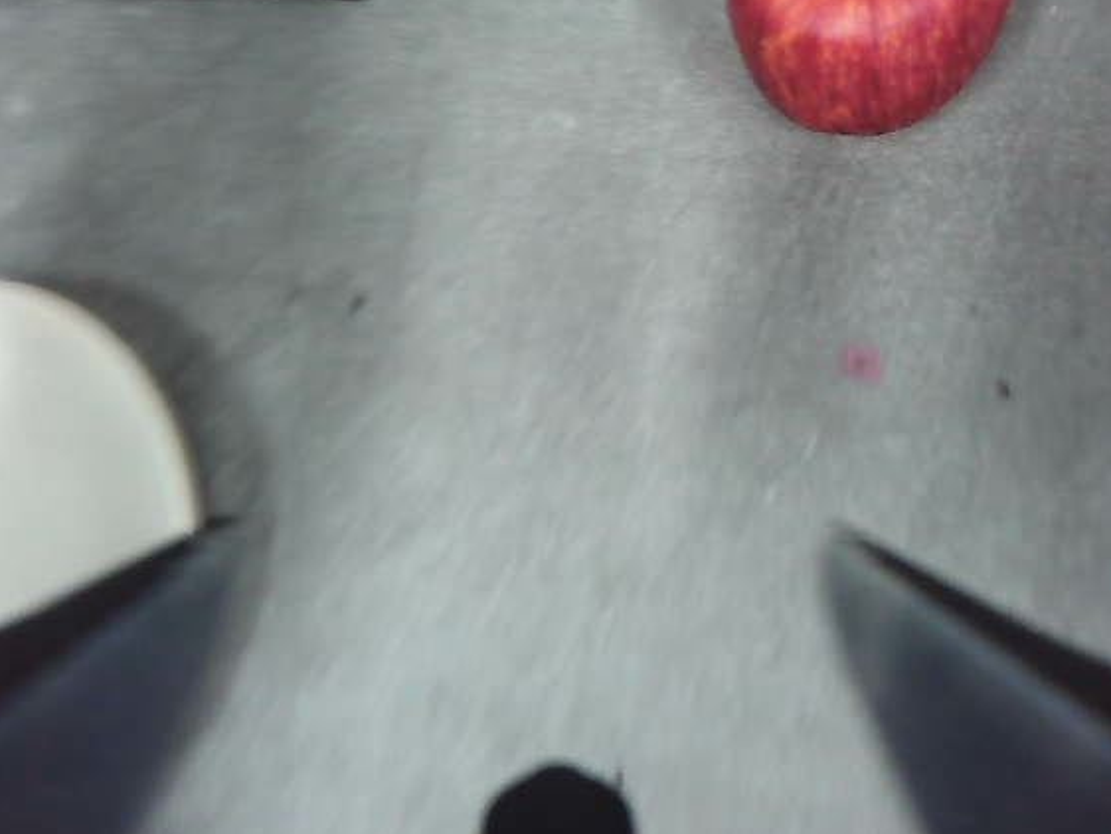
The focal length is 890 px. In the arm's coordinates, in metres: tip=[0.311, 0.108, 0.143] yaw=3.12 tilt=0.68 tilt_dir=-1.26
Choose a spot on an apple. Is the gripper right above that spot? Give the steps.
Apple: pixel (868, 2)
Going straight down, the gripper lands at: (658, 572)
Error right in the image ≈ 0.063 m
Error up in the image ≈ 0.137 m
Image right, in the arm's axes = (cos(yaw), sin(yaw)) = (cos(3.12), sin(3.12)) = (-1.000, 0.022)
Image up, in the arm's axes = (-sin(yaw), cos(yaw)) = (-0.022, -1.000)
Move = error right · image right + error up · image up = 0.063 · (-1.000, 0.022) + 0.137 · (-0.022, -1.000) = (-0.066, -0.136) m
New position = tip + move = (0.311, 0.108) + (-0.066, -0.136) = (0.245, -0.028) m
Distance to move = √((-0.066)² + (-0.136)²) = 0.151 m
Lined up (within 0.02 m)? 0.151 ≥ 0.02, so no
